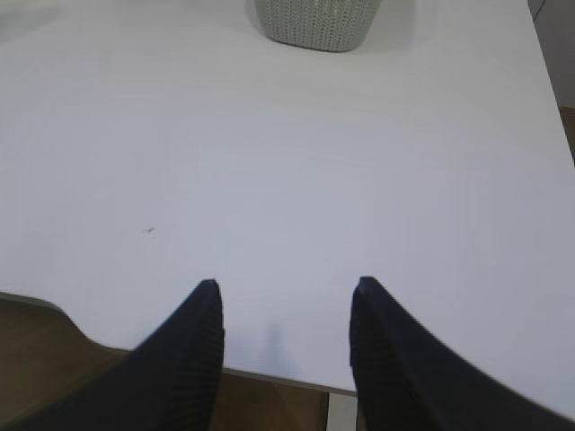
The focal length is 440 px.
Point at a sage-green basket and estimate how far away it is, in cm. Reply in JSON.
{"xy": [334, 26], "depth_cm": 48.8}
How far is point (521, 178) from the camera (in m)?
0.432
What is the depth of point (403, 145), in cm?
44.7
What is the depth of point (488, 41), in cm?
55.6
